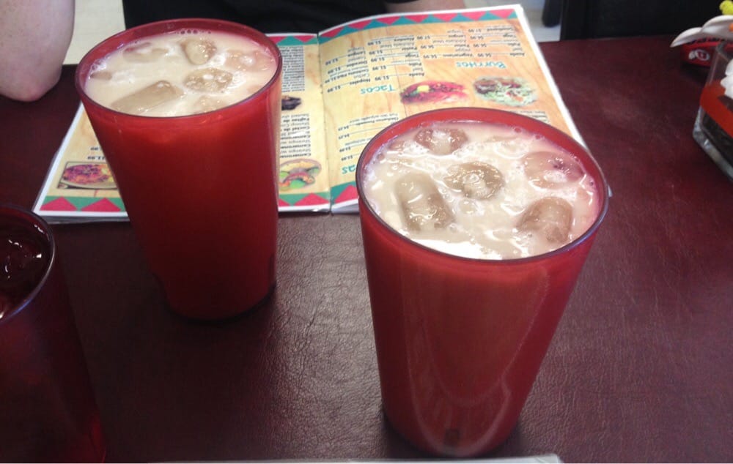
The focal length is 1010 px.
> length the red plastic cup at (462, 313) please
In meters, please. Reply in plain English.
The physical length of the red plastic cup at (462, 313) comes to roughly 0.13m.
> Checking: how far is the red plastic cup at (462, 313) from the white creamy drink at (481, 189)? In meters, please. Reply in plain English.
The white creamy drink at (481, 189) lies at a distance from the red plastic cup at (462, 313) of about 0.06m.
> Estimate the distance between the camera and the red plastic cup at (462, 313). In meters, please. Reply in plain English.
From where the picture was taken, the red plastic cup at (462, 313) is about 0.36m away.
